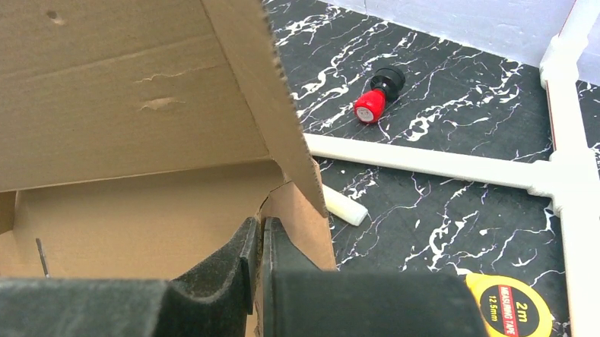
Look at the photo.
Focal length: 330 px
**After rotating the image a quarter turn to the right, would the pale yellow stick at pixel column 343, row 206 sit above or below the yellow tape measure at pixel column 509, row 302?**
above

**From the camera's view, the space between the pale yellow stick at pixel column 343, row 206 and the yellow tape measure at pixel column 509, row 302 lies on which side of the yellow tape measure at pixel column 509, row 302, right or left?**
left

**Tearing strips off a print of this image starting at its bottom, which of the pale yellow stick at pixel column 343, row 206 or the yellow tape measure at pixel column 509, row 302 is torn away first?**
the yellow tape measure

